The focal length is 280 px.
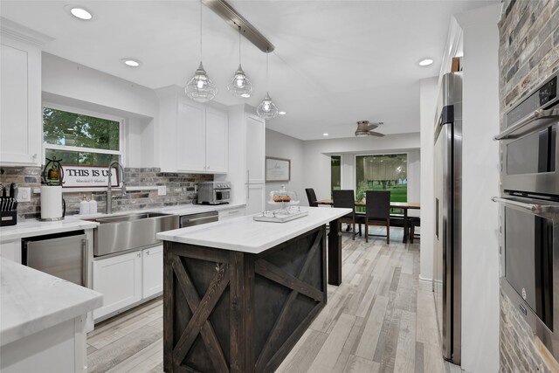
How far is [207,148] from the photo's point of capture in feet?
13.5

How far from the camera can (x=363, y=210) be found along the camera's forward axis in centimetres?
823

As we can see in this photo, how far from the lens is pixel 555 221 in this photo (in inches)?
40.1

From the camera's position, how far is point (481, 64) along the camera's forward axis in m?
1.75

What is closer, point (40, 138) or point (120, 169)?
point (40, 138)

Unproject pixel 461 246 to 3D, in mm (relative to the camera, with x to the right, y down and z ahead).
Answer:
(1166, 386, 1817)

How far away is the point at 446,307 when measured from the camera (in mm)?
1895

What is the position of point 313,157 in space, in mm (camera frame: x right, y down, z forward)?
(954, -818, 8055)

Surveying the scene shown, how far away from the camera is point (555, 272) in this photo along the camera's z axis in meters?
1.05

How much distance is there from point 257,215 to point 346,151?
553 centimetres

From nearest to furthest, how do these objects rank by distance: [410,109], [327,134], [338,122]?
[410,109] → [338,122] → [327,134]

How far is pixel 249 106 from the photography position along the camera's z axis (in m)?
4.48

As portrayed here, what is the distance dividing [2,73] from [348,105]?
3917mm

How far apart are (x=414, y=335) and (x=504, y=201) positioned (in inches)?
56.8

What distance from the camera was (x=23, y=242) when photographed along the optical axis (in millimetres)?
2025

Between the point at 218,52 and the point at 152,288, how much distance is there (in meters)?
2.42

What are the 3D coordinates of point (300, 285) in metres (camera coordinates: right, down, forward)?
(0.16, 0.78, 2.23)

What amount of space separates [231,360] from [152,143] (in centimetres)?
293

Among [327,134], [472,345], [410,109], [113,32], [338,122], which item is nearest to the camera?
[472,345]

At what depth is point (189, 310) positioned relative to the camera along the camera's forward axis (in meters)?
1.79

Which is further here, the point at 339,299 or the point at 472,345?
the point at 339,299

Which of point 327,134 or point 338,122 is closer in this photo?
point 338,122

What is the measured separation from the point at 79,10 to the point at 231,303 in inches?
88.0
